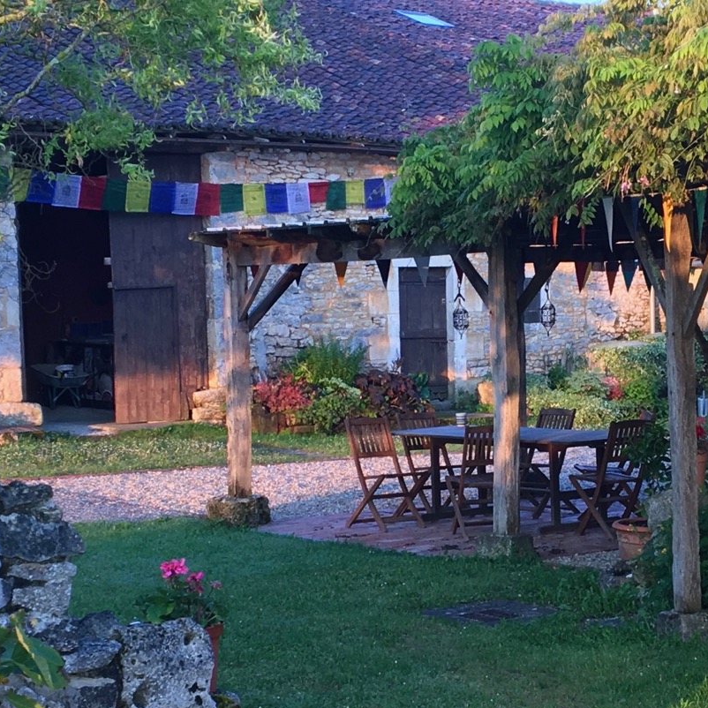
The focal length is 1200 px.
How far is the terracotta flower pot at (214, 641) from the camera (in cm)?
490.6
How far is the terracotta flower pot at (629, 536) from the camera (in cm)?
763.7
